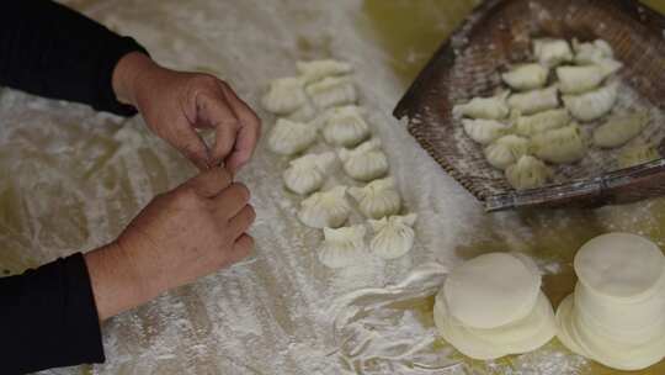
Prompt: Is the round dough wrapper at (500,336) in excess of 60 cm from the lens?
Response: Yes

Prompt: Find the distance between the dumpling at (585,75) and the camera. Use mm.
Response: Roughly 1169 mm

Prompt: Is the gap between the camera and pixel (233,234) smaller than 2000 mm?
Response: Yes

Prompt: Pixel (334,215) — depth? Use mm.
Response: Roughly 1109 mm

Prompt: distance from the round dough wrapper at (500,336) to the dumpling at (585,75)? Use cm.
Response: Roughly 31.2 cm

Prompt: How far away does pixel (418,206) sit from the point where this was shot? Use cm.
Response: Roughly 111.1 cm

